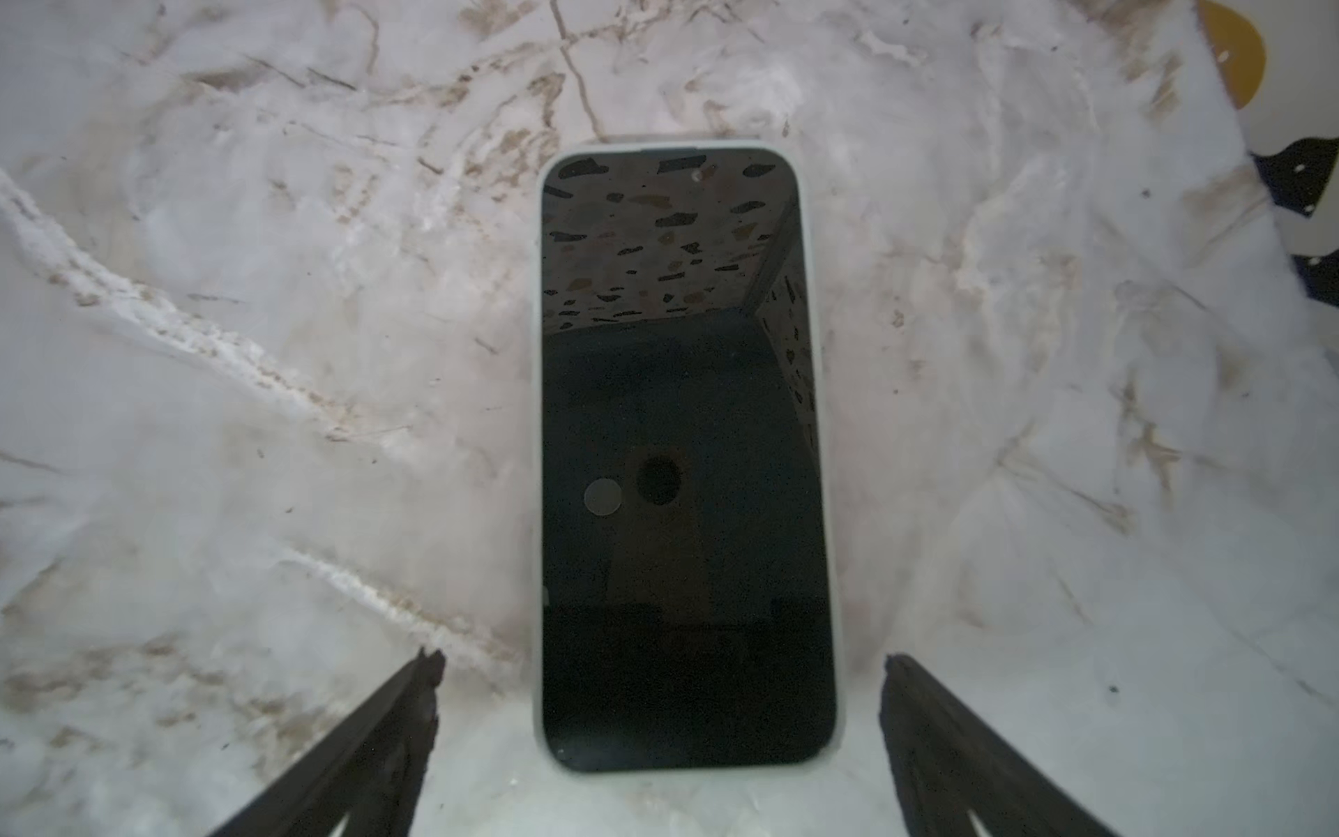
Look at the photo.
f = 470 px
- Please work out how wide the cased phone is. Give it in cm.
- Maybe 7.0cm.
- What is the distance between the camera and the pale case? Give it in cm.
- The pale case sits about 11.6cm away.
